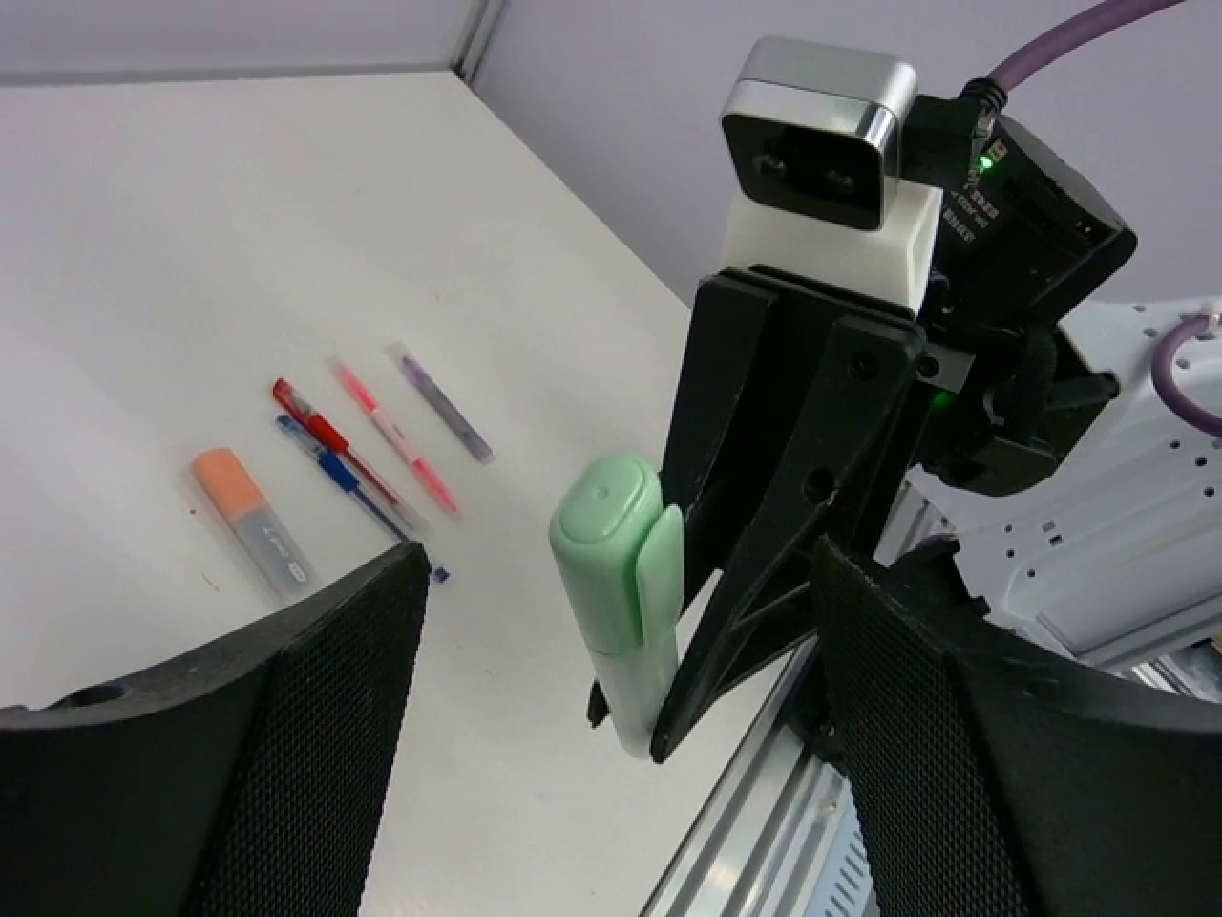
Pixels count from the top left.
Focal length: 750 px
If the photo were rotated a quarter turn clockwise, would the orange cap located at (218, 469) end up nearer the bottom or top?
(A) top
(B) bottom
(A) top
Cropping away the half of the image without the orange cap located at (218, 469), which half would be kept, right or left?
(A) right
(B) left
(B) left
